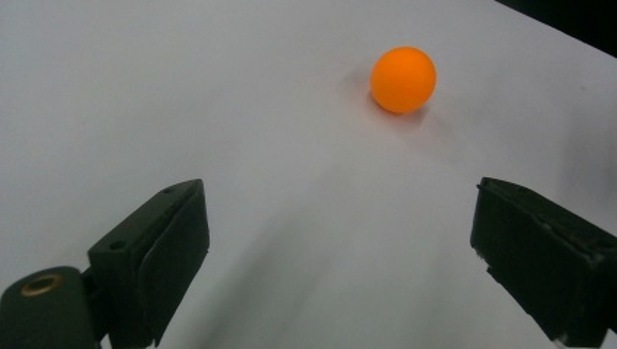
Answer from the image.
Input: i wonder if the orange ball located at 403,76 is wider than 7 cm
Answer yes or no.
Output: no
Input: camera to the orange ball located at 403,76 distance pls
Give it in centimeters.
Output: ~18.2 cm
